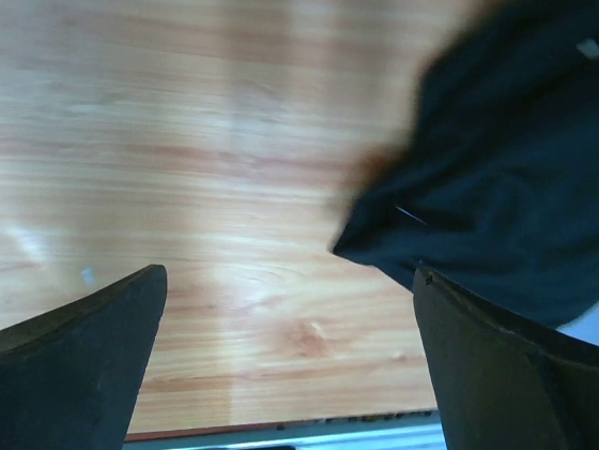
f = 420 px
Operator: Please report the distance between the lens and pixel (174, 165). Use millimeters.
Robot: 196
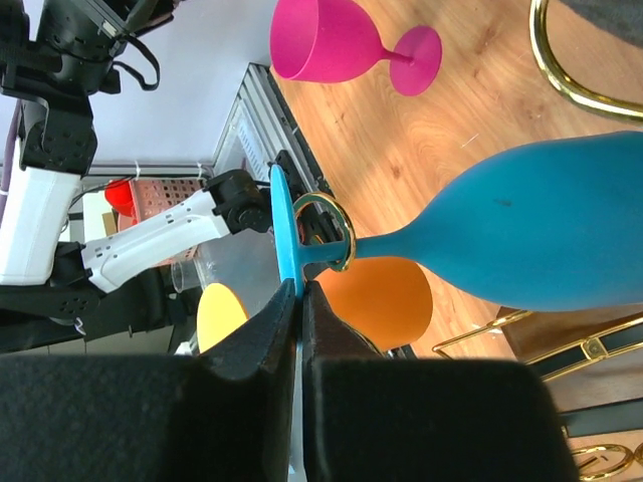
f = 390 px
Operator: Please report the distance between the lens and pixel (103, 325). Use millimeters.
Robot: 3020
